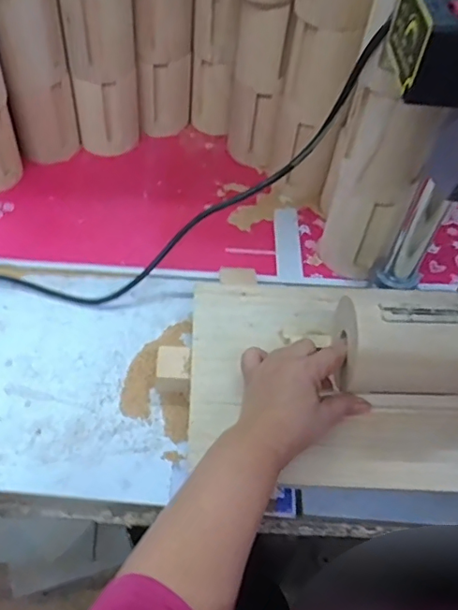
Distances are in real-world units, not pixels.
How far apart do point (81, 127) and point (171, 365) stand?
38.1 cm

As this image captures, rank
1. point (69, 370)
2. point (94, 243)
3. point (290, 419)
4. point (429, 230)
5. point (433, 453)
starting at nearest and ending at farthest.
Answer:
point (290, 419), point (433, 453), point (69, 370), point (429, 230), point (94, 243)

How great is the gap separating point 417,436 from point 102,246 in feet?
1.315

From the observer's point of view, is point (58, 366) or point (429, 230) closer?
point (58, 366)

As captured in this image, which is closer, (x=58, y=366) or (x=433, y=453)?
(x=433, y=453)

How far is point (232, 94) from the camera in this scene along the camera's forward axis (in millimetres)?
697

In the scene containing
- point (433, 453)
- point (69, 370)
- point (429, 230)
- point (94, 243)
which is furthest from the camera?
point (94, 243)

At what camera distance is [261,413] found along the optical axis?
1.300 feet

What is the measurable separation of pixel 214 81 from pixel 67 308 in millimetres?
357

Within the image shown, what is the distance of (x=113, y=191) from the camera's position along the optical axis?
26.07 inches

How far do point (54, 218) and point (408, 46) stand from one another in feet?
1.385

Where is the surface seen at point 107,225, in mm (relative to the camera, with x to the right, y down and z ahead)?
(-147, -92, 650)

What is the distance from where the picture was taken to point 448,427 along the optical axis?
46.2cm

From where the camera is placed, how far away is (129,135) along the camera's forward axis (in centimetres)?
72.3

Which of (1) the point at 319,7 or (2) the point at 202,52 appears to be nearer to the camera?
(1) the point at 319,7

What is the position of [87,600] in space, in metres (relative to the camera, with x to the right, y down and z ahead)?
(-0.270, 0.566, 0.963)

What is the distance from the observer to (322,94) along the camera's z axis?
604 millimetres

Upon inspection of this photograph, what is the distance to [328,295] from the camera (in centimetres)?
55.2

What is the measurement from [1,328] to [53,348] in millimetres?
62

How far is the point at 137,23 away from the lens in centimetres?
64.8

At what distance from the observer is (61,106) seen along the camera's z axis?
661 mm

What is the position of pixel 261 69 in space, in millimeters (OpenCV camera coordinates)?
(33, -258, 646)

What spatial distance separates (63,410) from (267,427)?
197mm
